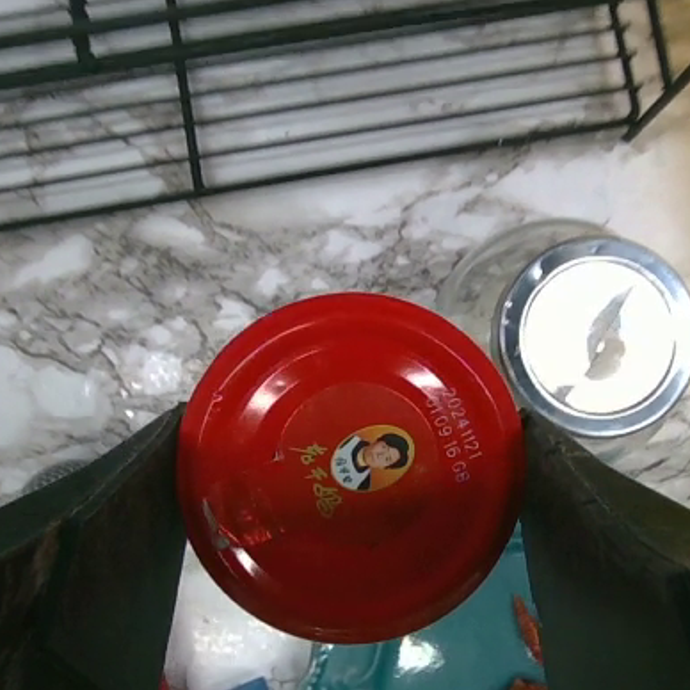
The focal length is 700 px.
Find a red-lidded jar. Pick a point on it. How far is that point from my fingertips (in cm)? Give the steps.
Where the fingertips would meet: pixel (360, 427), depth ≈ 14.9 cm
Red-lidded jar: pixel (335, 420), depth ≈ 12.5 cm
Forward = object depth − fingertip depth = 12.5 − 14.9 = -2.4 cm
Right of the fingertips ≈ -0.4 cm
Down from the fingertips ≈ -0.4 cm
Straight-line distance = √(forward² + right² + down²) = √((-2.4)² + (-0.4)² + (-0.4)²) = 2.5 cm
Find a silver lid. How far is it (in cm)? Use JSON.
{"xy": [598, 336], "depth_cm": 23.7}
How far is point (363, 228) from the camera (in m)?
0.34
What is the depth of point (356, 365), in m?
0.13
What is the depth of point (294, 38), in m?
0.20
